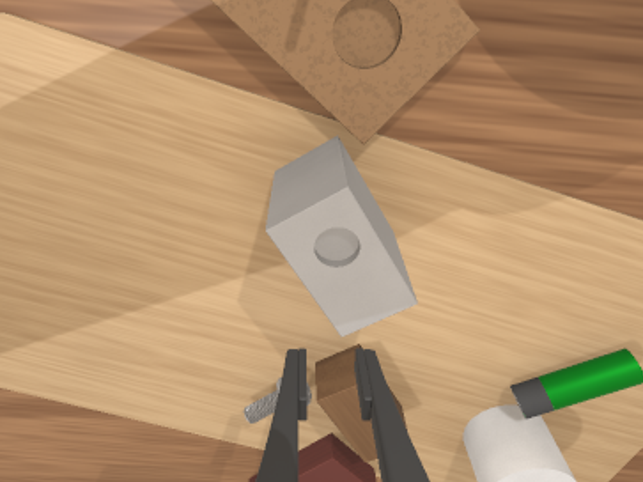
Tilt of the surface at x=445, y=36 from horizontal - 0 deg
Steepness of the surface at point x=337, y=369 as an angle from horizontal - 90 deg
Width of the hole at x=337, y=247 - 1.8 centimetres
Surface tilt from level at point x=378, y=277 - 0 deg
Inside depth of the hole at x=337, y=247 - 0.5 centimetres
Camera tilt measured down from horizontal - 61 deg
